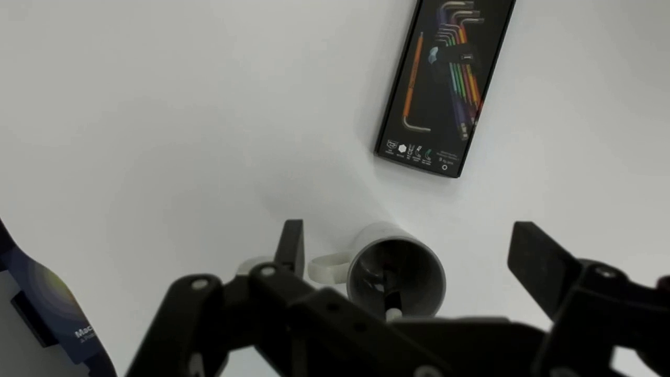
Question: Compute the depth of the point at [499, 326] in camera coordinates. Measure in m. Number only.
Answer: 0.095

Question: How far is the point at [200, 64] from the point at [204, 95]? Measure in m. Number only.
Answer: 0.035

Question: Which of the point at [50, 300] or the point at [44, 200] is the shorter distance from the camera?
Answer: point at [44, 200]

